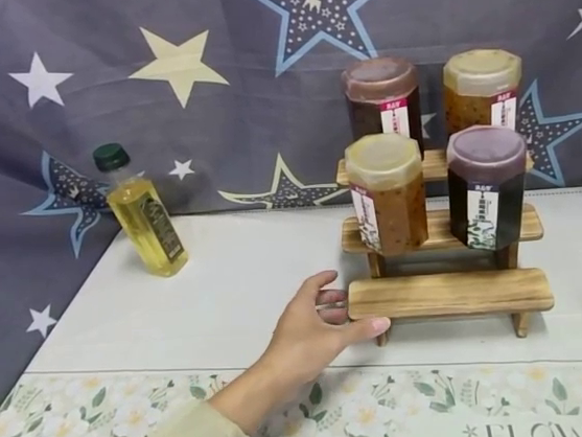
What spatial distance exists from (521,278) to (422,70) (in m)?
0.263

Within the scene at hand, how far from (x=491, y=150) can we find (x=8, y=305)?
0.544m

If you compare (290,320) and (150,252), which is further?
(150,252)

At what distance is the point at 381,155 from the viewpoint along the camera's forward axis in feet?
1.369

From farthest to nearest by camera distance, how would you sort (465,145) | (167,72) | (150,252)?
(150,252), (167,72), (465,145)

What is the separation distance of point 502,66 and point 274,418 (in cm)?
41.0

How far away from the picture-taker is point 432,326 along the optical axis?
52.9 centimetres

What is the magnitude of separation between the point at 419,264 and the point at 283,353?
0.243m

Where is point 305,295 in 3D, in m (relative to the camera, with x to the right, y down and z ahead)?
(0.016, 0.079, 0.495)

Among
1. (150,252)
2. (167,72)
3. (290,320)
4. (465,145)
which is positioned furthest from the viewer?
(150,252)

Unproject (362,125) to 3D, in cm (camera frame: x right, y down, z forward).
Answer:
(6.8, -9.8, 47.1)

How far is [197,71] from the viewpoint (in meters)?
0.603

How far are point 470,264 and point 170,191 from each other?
42.3cm

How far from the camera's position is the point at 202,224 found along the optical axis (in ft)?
2.564

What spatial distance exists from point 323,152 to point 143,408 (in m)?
0.354

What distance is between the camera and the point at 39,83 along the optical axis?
0.585 m

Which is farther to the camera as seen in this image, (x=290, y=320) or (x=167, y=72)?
(x=167, y=72)

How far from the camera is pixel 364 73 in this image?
0.445m

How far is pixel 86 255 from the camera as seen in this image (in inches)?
28.85

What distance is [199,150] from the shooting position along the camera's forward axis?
697mm

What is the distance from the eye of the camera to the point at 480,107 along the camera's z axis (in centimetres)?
42.5

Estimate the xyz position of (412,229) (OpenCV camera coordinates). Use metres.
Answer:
(0.114, 0.011, 0.464)
